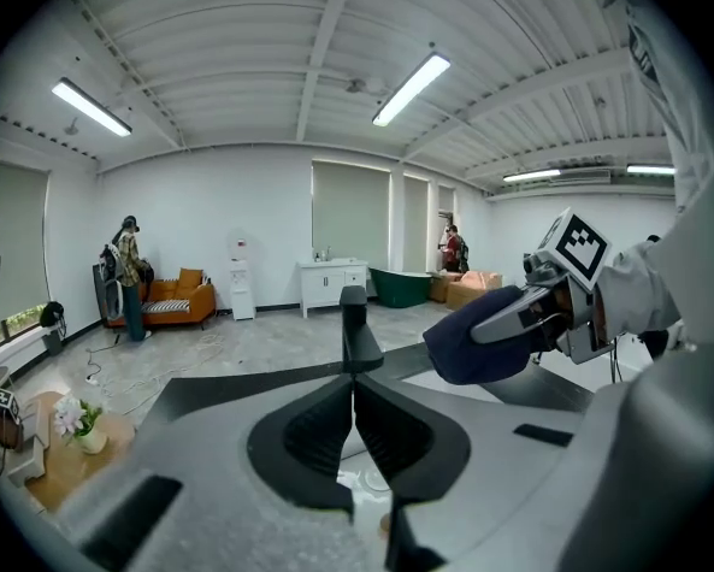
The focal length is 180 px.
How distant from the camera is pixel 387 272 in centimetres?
283.2

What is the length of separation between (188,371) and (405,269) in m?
3.67

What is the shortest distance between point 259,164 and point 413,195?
289.3cm

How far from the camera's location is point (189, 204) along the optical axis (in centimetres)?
196.7

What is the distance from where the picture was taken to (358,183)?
117.01 inches

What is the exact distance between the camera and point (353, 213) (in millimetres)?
3040

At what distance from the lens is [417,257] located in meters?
3.71

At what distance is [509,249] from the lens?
154.85 inches

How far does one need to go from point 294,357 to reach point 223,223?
2225 millimetres

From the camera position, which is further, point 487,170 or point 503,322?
point 487,170

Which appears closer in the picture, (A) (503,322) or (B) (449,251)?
(A) (503,322)

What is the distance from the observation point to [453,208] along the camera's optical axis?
12.739 feet

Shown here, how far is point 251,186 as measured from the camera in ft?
7.52

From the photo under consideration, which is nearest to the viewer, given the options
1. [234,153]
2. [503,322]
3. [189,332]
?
[503,322]

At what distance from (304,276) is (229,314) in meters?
1.40

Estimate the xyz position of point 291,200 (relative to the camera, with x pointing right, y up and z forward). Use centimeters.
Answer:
(-100.6, 134.1, 258.0)

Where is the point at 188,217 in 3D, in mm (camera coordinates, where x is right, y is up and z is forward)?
(-2498, 1035, 1997)

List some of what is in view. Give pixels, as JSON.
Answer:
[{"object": "lid", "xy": [372, 475]}]
